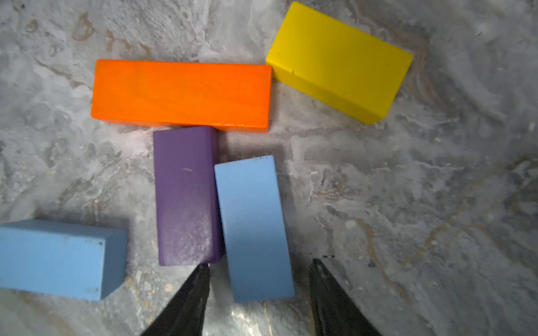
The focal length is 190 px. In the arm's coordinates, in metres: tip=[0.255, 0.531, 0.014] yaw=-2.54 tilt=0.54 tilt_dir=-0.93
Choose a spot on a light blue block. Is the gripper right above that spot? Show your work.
Light blue block: pixel (253, 227)
Going straight down, the gripper lands at: (261, 271)
Offset right in the picture ≈ -0.004 m
Offset up in the picture ≈ 0.023 m
Picture right, in the arm's axes = (cos(yaw), sin(yaw)) = (cos(-2.54), sin(-2.54)) = (-0.824, -0.566)
Picture up, in the arm's axes = (-sin(yaw), cos(yaw)) = (0.566, -0.824)
Move = offset right × picture right + offset up × picture up = -0.004 × (-0.824, -0.566) + 0.023 × (0.566, -0.824) = (0.016, -0.017) m
Target = tip + move = (0.255, 0.531) + (0.016, -0.017) = (0.271, 0.514) m
Distance to move = √(0.016² + (-0.017)²) = 0.023 m
Lined up (within 0.02 m)? 0.023 ≥ 0.02, so no
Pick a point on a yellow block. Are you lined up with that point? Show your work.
Yellow block: pixel (338, 60)
Going straight down, the gripper lands at: (261, 271)
Offset right in the picture ≈ 0.034 m
Offset up in the picture ≈ 0.094 m
Picture right, in the arm's axes = (cos(yaw), sin(yaw)) = (cos(-2.54), sin(-2.54)) = (-0.824, -0.566)
Picture up, in the arm's axes = (-sin(yaw), cos(yaw)) = (0.566, -0.824)
Move = offset right × picture right + offset up × picture up = 0.034 × (-0.824, -0.566) + 0.094 × (0.566, -0.824) = (0.025, -0.097) m
Target = tip + move = (0.255, 0.531) + (0.025, -0.097) = (0.280, 0.434) m
Distance to move = √(0.025² + (-0.097)²) = 0.100 m
Lined up (within 0.02 m)? 0.100 ≥ 0.02, so no
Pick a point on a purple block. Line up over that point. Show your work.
Purple block: pixel (186, 194)
Going straight down, the gripper lands at: (261, 271)
Offset right in the picture ≈ -0.035 m
Offset up in the picture ≈ 0.036 m
Picture right, in the arm's axes = (cos(yaw), sin(yaw)) = (cos(-2.54), sin(-2.54)) = (-0.824, -0.566)
Picture up, in the arm's axes = (-sin(yaw), cos(yaw)) = (0.566, -0.824)
Move = offset right × picture right + offset up × picture up = -0.035 × (-0.824, -0.566) + 0.036 × (0.566, -0.824) = (0.049, -0.010) m
Target = tip + move = (0.255, 0.531) + (0.049, -0.010) = (0.304, 0.521) m
Distance to move = √(0.049² + (-0.010)²) = 0.050 m
Lined up before moving (within 0.02 m)? 0.050 ≥ 0.02, so no
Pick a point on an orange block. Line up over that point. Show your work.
Orange block: pixel (180, 94)
Going straight down, the gripper lands at: (261, 271)
Offset right in the picture ≈ -0.039 m
Offset up in the picture ≈ 0.080 m
Picture right, in the arm's axes = (cos(yaw), sin(yaw)) = (cos(-2.54), sin(-2.54)) = (-0.824, -0.566)
Picture up, in the arm's axes = (-sin(yaw), cos(yaw)) = (0.566, -0.824)
Move = offset right × picture right + offset up × picture up = -0.039 × (-0.824, -0.566) + 0.080 × (0.566, -0.824) = (0.077, -0.044) m
Target = tip + move = (0.255, 0.531) + (0.077, -0.044) = (0.332, 0.487) m
Distance to move = √(0.077² + (-0.044)²) = 0.089 m
Lined up before moving (within 0.02 m)? 0.089 ≥ 0.02, so no
